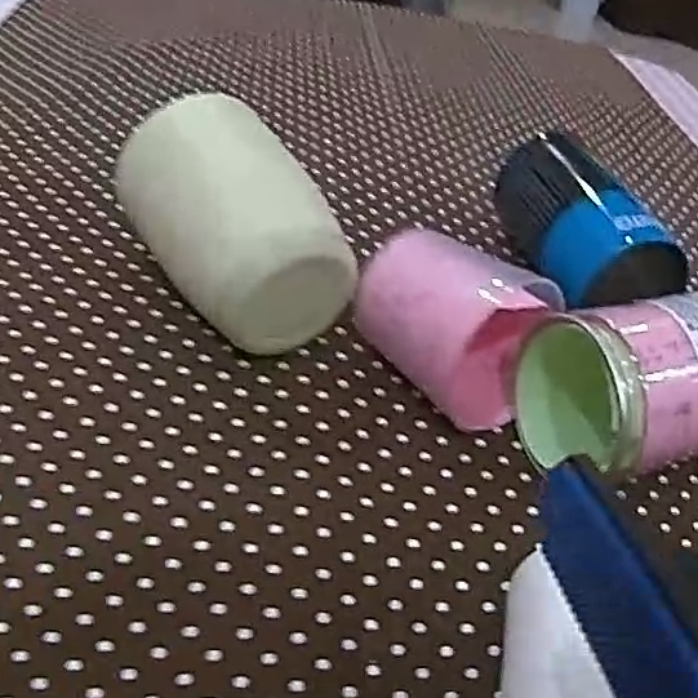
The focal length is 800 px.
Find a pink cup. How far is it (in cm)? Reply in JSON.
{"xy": [441, 307], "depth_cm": 29.3}
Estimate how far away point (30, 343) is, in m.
0.33
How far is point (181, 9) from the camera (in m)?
0.72
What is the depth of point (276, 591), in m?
0.24
